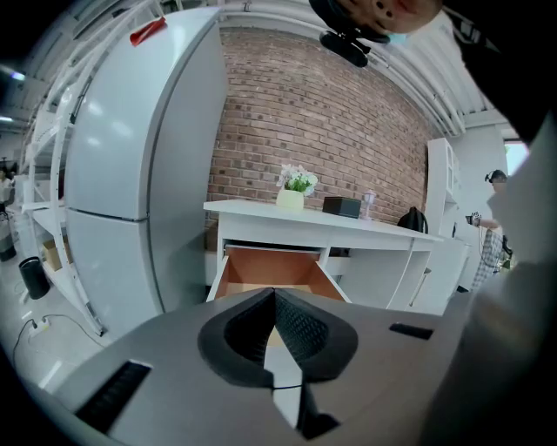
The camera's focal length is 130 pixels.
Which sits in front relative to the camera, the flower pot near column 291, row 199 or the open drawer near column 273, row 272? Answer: The open drawer.
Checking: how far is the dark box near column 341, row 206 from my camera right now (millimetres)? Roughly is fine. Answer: 618 millimetres.
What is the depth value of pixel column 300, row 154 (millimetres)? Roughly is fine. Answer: 845 millimetres.
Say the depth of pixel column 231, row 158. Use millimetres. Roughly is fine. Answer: 783 millimetres.
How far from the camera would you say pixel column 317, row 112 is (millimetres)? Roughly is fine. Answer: 796 millimetres.
